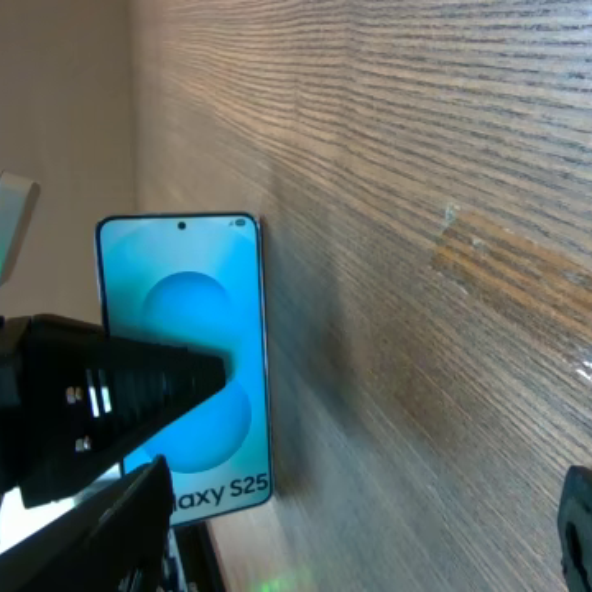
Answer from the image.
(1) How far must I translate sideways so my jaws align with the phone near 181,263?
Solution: 3.2 in left
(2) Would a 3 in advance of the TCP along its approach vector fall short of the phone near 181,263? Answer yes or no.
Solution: yes
